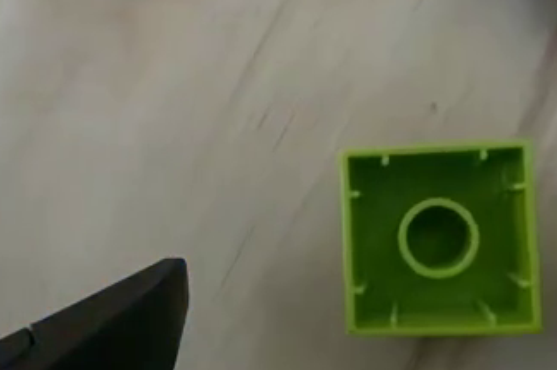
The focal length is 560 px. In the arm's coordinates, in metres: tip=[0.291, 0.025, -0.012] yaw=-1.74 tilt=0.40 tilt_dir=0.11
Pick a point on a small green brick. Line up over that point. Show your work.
Small green brick: pixel (439, 211)
Going straight down, the gripper lands at: (386, 278)
Gap right in the image ≈ 0.009 m
Gap up in the image ≈ 0.014 m
Image right, in the arm's axes = (cos(yaw), sin(yaw)) = (cos(-1.74), sin(-1.74)) = (-0.168, -0.986)
Image up, in the arm's axes = (-sin(yaw), cos(yaw)) = (0.986, -0.168)
Move = gap right · image right + gap up · image up = 0.009 · (-0.168, -0.986) + 0.014 · (0.986, -0.168) = (0.012, -0.011) m
Goal = tip + move = (0.291, 0.025) + (0.012, -0.011) = (0.303, 0.014) m
Length of the move = √(0.012² + (-0.011)²) = 0.016 m
Already lined up (within 0.02 m)? 0.016 < 0.02, so yes
